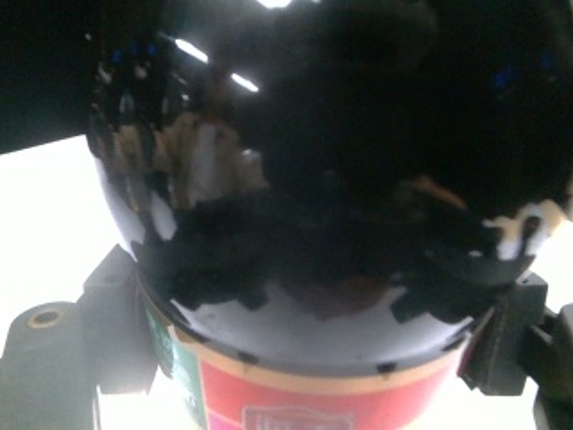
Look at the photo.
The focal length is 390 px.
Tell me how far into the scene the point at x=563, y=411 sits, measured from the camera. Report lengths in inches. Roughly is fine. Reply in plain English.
The point at x=563, y=411 is at a depth of 3 in.
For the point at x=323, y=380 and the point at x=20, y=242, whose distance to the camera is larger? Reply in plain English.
Of the point at x=323, y=380 and the point at x=20, y=242, the one sitting further away is the point at x=20, y=242.
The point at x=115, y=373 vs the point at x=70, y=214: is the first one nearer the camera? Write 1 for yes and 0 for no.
1
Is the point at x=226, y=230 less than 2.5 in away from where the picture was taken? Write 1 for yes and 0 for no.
1
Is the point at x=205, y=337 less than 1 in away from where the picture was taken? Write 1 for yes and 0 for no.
0
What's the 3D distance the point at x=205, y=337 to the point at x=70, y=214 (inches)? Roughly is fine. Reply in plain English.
The 3D distance between the point at x=205, y=337 and the point at x=70, y=214 comes to 11 in.
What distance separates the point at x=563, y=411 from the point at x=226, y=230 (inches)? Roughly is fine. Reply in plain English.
The distance separating the point at x=563, y=411 and the point at x=226, y=230 is roughly 3 in.
